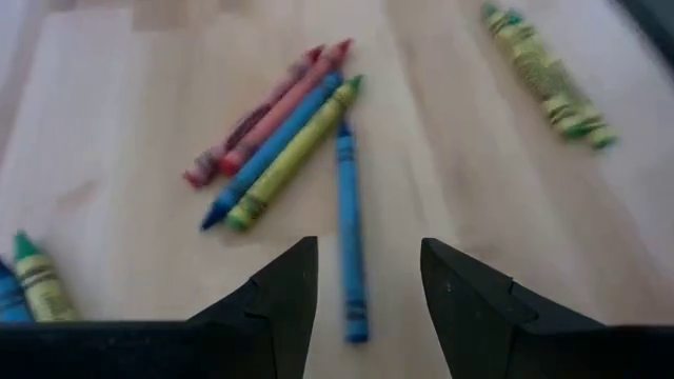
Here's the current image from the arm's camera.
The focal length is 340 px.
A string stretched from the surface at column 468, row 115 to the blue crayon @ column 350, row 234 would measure 84 mm.
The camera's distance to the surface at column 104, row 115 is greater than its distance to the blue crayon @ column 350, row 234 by 23 mm.
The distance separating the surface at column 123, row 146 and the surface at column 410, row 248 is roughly 128 mm.
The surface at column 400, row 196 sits 141 mm from the camera.
